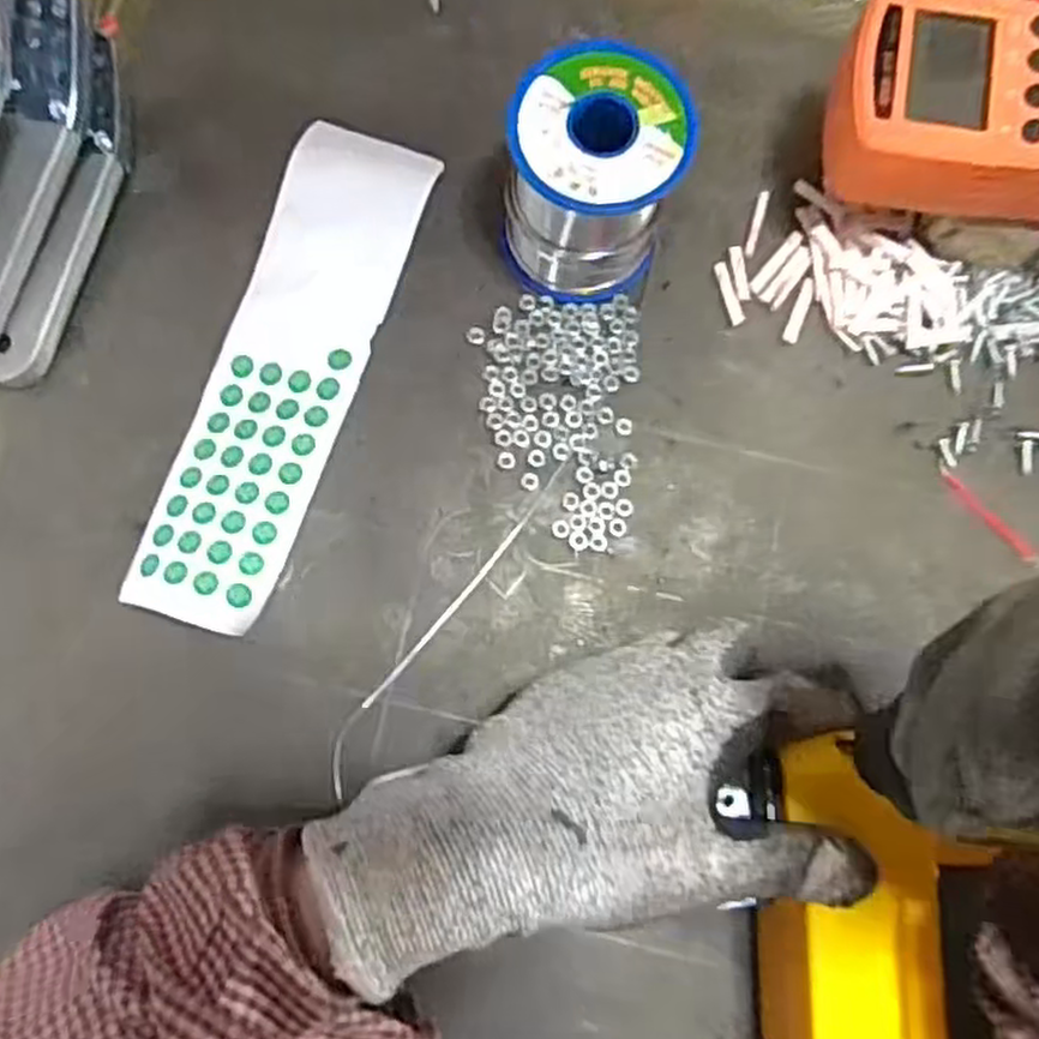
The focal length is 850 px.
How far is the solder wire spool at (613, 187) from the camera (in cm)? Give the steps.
Opposite edges: (600, 38), (600, 301)
True size ≈ 10.1 cm
Size in pixels = 301 - 38 = 263 px
Depth = focal length · true size / size in pixels = 850 · 10.1 / 263 = 32.6 cm
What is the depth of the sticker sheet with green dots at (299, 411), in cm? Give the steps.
Opposite edges: (374, 136), (183, 625)
True size ≈ 21.2 cm
Size in pixels = √((374 - 183)² + (625 - 136)²) = 525 px
Depth = focal length · true size / size in pixels = 850 · 21.2 / 525 = 34.3 cm
